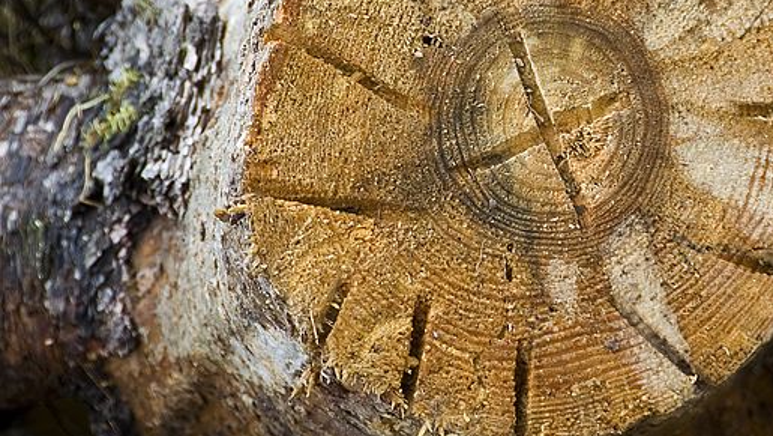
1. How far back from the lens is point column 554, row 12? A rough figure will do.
62 centimetres
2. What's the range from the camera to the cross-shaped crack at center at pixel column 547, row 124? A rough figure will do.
61 centimetres
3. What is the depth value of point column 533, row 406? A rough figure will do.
61 centimetres
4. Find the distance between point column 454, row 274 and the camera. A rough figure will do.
61 centimetres
